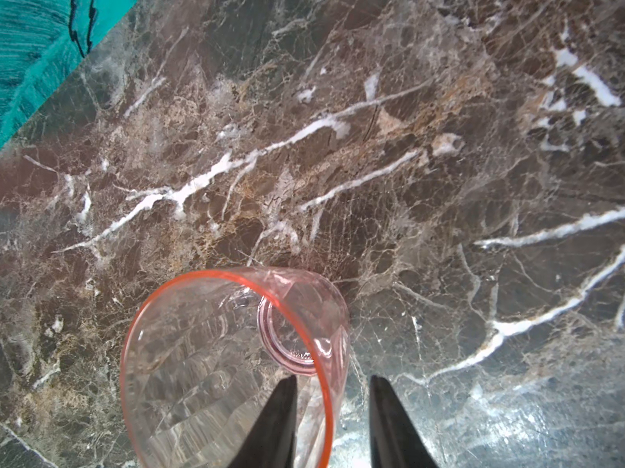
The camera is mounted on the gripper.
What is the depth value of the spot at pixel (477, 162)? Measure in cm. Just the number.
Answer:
14.2
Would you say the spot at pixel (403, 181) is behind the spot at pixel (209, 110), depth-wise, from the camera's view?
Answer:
no
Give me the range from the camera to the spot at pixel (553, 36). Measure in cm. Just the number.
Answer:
13.0
